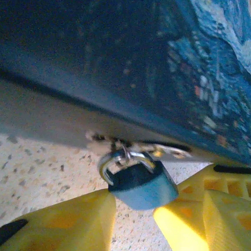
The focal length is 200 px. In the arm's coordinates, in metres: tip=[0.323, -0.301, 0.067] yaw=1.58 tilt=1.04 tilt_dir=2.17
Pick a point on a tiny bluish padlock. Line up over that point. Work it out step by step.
Tiny bluish padlock: at (139, 183)
Where the gripper would land: (87, 182)
Gap right in the image ≈ -0.017 m (as if seen from straight overhead; perspective puts the point's pixel right of the landing spot)
Gap up in the image ≈ 0.011 m
Image right, in the arm's axes = (cos(yaw), sin(yaw)) = (cos(1.58), sin(1.58)) = (-0.009, 1.000)
Image up, in the arm's axes = (-sin(yaw), cos(yaw)) = (-1.000, -0.009)
Move = gap right × image right + gap up × image up = -0.017 × (-0.009, 1.000) + 0.011 × (-1.000, -0.009) = (-0.011, -0.017) m
Target = tip + move = (0.323, -0.301) + (-0.011, -0.017) = (0.312, -0.318) m
Distance to move = √((-0.011)² + (-0.017)²) = 0.02025 m
Lined up to begin with (within 0.02 m)? 0.02025 ≥ 0.02, so no
